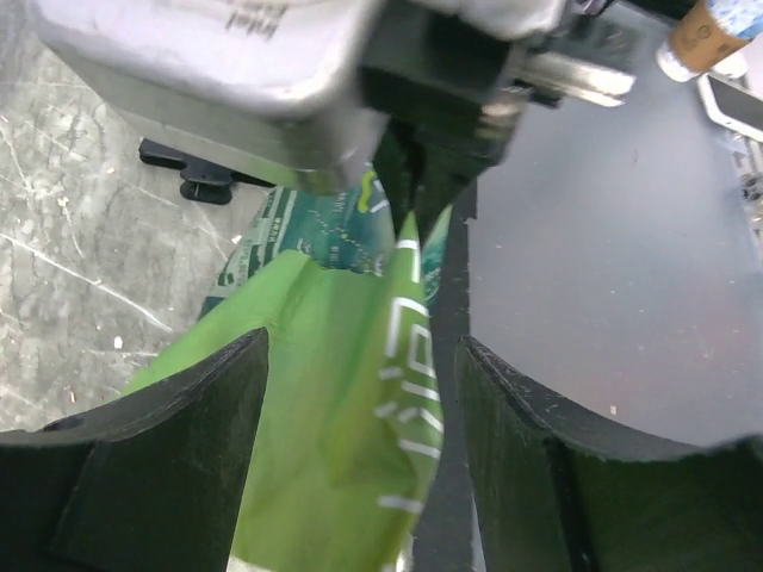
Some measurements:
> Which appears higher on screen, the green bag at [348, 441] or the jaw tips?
In the camera image, the jaw tips appear higher than the green bag at [348, 441].
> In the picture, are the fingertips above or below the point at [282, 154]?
The fingertips appear below the point at [282, 154] in the picture.
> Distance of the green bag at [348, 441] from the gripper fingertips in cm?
I estimate 3.4 centimetres.
